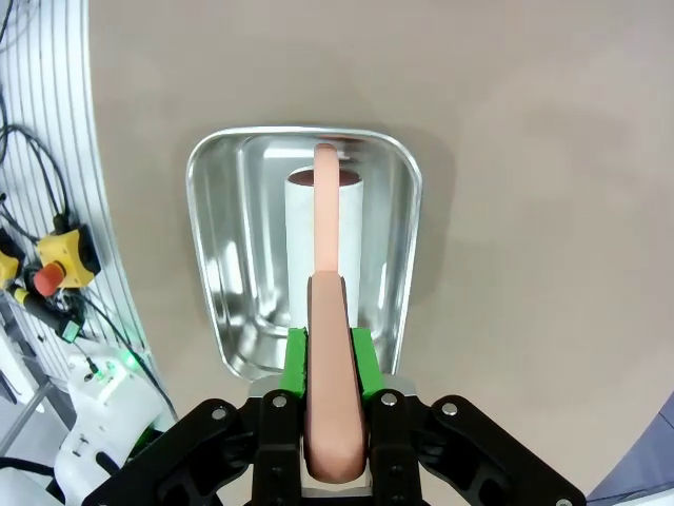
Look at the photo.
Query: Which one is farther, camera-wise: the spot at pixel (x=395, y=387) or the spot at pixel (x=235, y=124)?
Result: spot at pixel (x=235, y=124)
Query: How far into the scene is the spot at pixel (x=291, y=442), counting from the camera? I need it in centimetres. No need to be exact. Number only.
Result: 9
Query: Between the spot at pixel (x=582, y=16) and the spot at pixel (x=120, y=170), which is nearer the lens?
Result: spot at pixel (x=582, y=16)
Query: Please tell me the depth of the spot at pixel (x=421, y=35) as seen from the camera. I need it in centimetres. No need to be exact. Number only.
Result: 20
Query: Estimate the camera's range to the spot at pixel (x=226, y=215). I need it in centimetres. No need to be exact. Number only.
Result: 25
